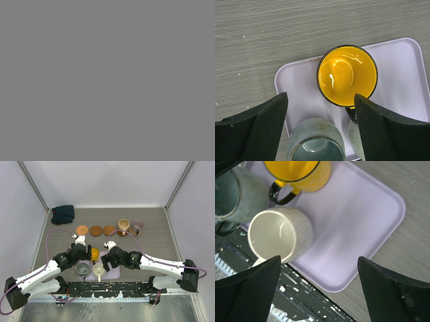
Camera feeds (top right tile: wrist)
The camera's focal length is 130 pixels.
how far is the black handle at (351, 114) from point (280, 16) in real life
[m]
About 0.225 meters
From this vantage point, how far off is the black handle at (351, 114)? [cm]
About 20.4 centimeters
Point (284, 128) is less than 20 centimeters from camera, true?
Nope
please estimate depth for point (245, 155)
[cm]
About 7.2 centimeters
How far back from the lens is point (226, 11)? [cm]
About 24.4 centimeters
